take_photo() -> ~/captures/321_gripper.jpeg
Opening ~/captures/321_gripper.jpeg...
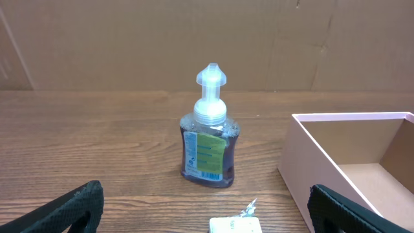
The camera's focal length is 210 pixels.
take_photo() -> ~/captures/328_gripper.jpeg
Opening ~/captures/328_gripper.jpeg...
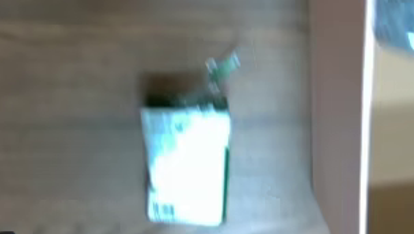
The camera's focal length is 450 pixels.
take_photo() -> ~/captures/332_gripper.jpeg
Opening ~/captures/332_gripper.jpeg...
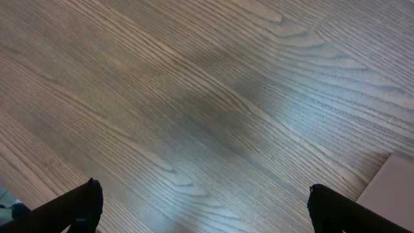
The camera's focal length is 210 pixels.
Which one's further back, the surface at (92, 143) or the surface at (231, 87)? surface at (92, 143)
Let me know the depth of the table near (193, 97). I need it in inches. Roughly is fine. 13
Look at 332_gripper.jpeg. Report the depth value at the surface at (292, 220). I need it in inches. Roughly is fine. 13
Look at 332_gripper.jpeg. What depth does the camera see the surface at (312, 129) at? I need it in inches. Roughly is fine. 12
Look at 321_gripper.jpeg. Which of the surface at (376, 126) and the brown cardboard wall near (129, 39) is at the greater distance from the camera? brown cardboard wall near (129, 39)
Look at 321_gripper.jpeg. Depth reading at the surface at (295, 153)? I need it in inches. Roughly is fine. 11
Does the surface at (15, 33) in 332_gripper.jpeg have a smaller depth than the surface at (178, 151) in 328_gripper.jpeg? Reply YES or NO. NO
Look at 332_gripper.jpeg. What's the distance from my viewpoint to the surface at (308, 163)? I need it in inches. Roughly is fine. 12
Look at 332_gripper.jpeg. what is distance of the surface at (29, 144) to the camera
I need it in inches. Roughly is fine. 16
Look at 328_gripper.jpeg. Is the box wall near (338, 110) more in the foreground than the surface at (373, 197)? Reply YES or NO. YES
